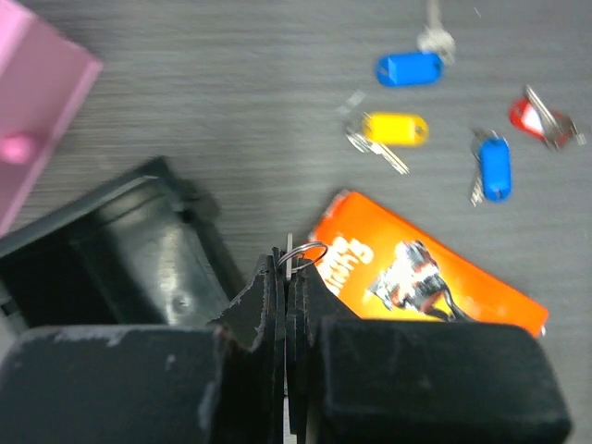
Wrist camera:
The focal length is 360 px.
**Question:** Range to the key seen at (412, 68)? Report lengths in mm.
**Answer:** Approximately 260 millimetres.

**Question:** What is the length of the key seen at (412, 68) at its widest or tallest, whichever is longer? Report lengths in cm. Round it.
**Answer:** Approximately 5 centimetres.

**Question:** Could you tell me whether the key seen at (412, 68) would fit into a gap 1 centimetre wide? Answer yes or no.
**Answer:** No.

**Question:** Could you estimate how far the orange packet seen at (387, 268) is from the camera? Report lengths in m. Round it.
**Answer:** Approximately 0.26 metres.

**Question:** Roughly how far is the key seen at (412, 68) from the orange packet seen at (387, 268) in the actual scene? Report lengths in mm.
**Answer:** Approximately 144 millimetres.

